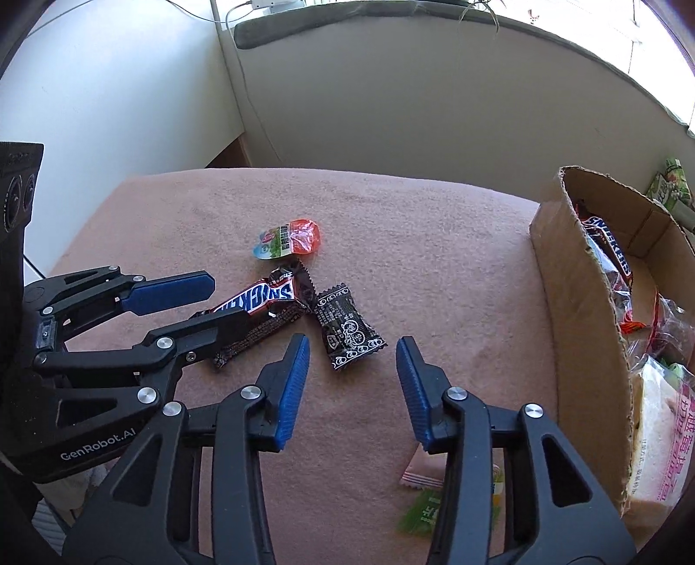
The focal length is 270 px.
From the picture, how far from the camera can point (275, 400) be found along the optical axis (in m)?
0.074

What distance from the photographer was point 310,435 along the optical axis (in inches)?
4.46

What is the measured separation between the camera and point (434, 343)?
0.134 metres

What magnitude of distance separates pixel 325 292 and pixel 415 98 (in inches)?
20.48

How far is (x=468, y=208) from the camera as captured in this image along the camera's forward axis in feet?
0.624

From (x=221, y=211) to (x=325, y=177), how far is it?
0.325 ft

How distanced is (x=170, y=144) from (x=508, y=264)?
24.36 inches

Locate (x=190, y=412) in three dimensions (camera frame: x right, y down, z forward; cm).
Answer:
(-5.0, 4.4, 6.5)

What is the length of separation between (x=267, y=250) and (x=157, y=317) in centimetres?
10.2

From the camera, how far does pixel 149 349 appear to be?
8.1 centimetres

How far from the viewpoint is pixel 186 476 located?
46 millimetres

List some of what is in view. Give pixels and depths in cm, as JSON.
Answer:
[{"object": "black candy packet", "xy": [347, 326], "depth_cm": 13.6}, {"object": "cardboard box", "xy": [577, 304], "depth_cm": 9.4}]

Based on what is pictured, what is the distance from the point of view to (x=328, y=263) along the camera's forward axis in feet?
0.567

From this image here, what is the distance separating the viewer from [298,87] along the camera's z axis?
1.659 feet

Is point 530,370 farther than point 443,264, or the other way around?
point 443,264

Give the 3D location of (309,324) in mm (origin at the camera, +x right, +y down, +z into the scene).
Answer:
(-22, 29, 149)

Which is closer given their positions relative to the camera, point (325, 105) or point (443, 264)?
point (443, 264)
